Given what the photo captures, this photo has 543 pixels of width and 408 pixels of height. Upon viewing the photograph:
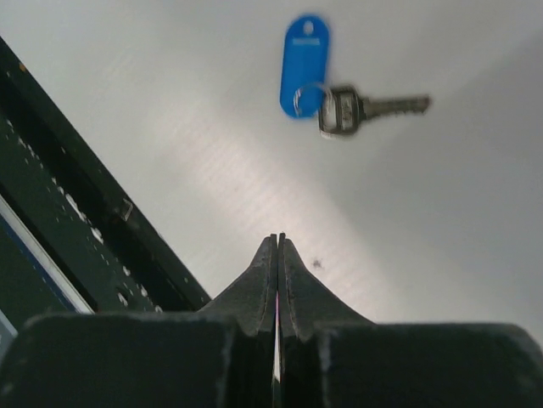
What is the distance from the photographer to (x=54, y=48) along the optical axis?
229 millimetres

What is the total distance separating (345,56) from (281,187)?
0.242ft

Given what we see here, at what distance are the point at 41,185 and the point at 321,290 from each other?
23.4 cm

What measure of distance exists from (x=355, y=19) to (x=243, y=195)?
0.107 meters

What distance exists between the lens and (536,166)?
6.30 inches

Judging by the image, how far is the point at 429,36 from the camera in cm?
16.3

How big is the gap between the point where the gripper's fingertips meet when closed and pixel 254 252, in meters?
0.067

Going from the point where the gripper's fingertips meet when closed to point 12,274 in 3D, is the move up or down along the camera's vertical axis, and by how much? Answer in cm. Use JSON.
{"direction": "down", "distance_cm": 3.5}

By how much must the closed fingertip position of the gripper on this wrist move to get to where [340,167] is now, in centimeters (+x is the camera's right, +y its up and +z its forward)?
(3.3, 3.6, 3.9)

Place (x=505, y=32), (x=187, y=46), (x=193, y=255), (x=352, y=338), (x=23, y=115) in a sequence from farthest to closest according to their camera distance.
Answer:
(x=23, y=115) > (x=193, y=255) > (x=187, y=46) > (x=505, y=32) > (x=352, y=338)

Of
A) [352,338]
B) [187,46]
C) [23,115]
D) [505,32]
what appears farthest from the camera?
[23,115]

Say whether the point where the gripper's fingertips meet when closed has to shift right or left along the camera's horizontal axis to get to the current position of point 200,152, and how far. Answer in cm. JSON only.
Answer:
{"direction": "left", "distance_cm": 4.3}

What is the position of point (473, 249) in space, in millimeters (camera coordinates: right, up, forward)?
(99, -22, 175)

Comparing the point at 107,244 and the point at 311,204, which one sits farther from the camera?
the point at 107,244

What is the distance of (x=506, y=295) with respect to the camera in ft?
0.575

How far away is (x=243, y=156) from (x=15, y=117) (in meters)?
0.168

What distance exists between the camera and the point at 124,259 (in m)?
0.244

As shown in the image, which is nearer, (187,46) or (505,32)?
(505,32)

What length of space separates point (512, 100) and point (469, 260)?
0.077 m

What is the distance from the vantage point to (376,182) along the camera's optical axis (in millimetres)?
184

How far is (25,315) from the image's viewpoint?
27.7cm

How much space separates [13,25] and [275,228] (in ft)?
0.693

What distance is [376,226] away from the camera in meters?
0.188

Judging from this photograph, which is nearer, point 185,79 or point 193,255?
point 185,79

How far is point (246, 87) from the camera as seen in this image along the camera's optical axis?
0.640 ft

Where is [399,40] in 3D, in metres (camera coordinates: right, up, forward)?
(0.060, 0.076, 0.168)

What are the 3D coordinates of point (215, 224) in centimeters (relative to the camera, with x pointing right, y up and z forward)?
(-3.3, -1.2, 21.9)
